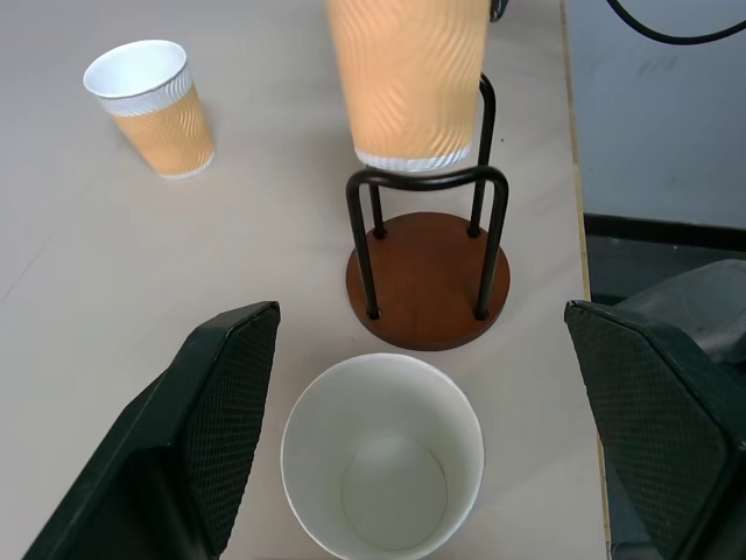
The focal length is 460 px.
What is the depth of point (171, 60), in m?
0.339
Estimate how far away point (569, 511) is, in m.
0.218
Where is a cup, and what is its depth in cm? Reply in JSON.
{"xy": [118, 78], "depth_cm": 34.1}
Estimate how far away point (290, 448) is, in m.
0.171
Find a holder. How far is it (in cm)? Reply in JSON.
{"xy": [428, 306], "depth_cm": 27.7}
